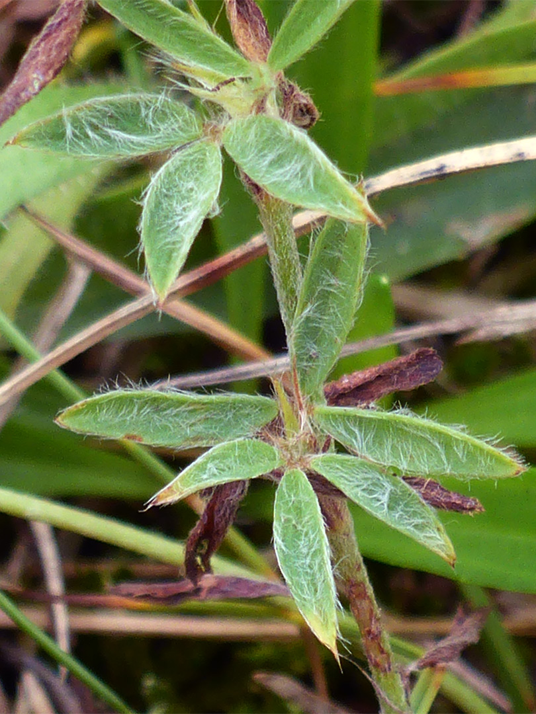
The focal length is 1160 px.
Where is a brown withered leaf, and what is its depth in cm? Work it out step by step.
Pixel: (200, 590)
Opposite edges: (108, 591), (287, 588)
Apparent size = sqrt((287 - 108)^2 + (591 - 588)^2) = 179 px
True size ≈ 1.2 cm
Depth = focal length * true size / apparent size = 1160 * 1.2 / 179 = 7.8 cm
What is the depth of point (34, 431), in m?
0.11
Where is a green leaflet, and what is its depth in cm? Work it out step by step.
Pixel: (169, 417)
Opposite edges: (55, 419), (276, 412)
Apparent size = sqrt((276 - 55)^2 + (419 - 412)^2) = 221 px
True size ≈ 1.2 cm
Depth = focal length * true size / apparent size = 1160 * 1.2 / 221 = 6.3 cm
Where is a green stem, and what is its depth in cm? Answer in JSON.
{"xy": [282, 256], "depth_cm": 6.0}
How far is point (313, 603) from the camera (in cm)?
5.6
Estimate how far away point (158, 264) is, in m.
0.05
